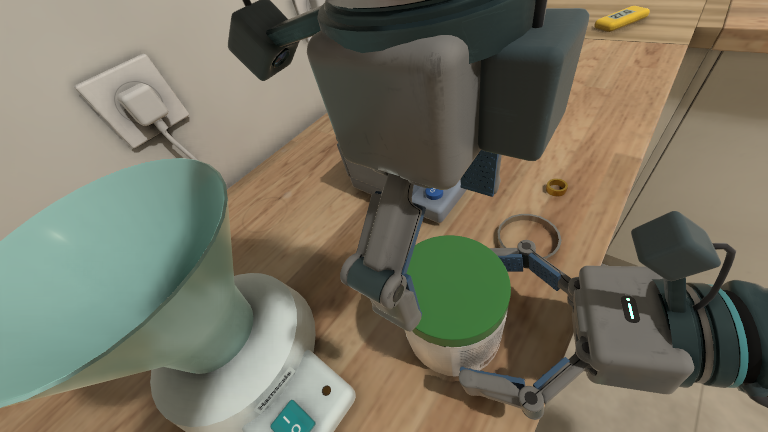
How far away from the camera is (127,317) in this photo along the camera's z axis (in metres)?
0.248

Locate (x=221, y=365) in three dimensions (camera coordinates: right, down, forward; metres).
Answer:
(-0.134, 0.123, 0.259)

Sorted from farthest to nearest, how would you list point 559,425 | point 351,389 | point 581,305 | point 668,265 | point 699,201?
point 559,425
point 699,201
point 351,389
point 581,305
point 668,265

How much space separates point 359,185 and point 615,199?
0.315 m

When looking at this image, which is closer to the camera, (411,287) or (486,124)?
(486,124)

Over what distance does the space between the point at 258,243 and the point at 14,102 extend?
277 millimetres

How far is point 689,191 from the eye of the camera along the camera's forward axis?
820 mm

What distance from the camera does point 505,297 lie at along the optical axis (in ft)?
0.725

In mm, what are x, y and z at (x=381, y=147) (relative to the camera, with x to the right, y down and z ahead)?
(-1, -24, 109)

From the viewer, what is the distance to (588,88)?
1.709ft

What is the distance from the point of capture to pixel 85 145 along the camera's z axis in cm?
37.2

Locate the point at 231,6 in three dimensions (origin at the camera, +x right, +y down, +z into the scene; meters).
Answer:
(-0.213, -0.293, 0.439)

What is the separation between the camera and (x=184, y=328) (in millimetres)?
182

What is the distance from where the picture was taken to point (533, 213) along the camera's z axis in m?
0.376

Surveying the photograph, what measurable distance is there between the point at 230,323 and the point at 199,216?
3.51 inches

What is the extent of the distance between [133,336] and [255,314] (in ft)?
0.487

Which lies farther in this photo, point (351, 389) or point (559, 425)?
point (559, 425)

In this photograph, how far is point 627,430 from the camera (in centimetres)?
91.8

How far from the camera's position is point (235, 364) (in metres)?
0.260

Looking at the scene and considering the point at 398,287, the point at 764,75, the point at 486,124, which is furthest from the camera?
the point at 764,75

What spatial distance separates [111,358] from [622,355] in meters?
0.275

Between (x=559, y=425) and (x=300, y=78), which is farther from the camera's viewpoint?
(x=559, y=425)

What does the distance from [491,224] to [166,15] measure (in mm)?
474
